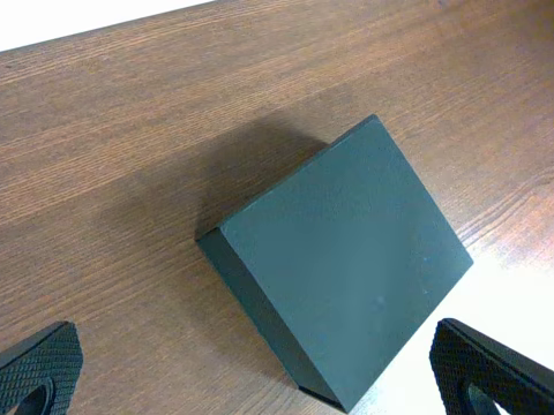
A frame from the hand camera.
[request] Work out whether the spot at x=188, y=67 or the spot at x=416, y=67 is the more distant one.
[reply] The spot at x=416, y=67
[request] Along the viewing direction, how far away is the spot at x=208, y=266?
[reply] Approx. 0.358 m
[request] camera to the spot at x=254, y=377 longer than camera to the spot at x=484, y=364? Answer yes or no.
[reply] Yes
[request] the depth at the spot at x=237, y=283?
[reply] Approx. 0.330 m
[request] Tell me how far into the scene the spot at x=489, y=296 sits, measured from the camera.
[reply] Approx. 0.503 m
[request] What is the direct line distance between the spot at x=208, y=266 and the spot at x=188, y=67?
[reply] Approx. 0.212 m
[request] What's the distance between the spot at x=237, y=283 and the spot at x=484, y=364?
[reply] Approx. 0.267 m
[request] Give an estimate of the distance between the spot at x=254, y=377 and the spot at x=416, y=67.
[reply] Approx. 0.464 m
